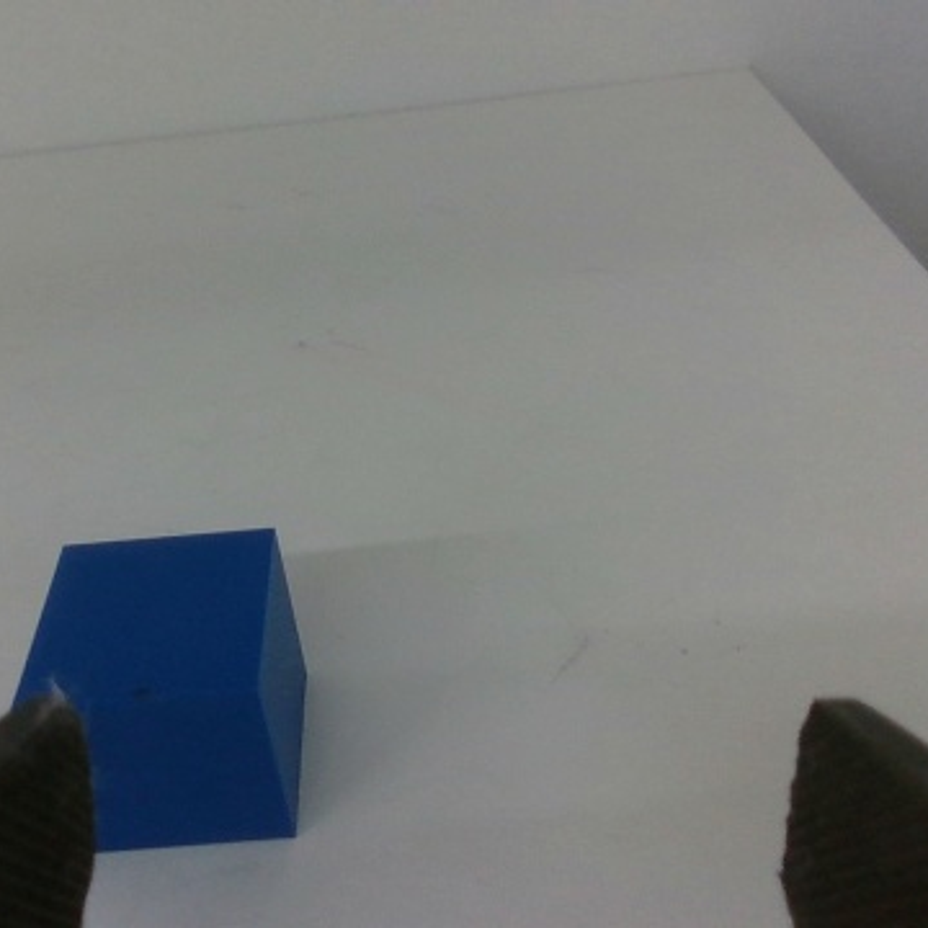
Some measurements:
- Could you work out how far sideways the hand needs to shift to line up with the blue cube at (168,684) in centimetres? Roughly is fine. Reply in plain English.
- Maybe 5 cm to the left.
- How far away does the blue cube at (168,684) sit from the point where this was shot in centimetres? Roughly is fine. Reply in plain English.
- I'd estimate 24 cm.
